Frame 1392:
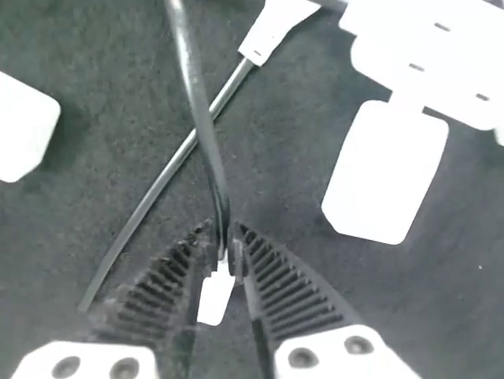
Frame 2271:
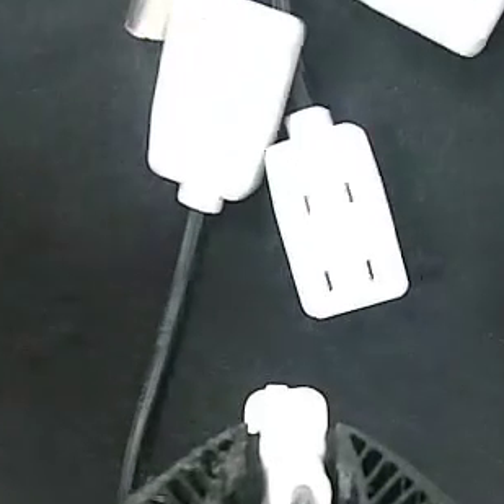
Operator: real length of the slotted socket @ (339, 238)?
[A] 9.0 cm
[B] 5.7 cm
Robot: [B] 5.7 cm
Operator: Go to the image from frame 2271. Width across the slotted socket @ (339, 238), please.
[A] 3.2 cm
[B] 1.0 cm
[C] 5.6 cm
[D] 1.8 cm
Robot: [A] 3.2 cm
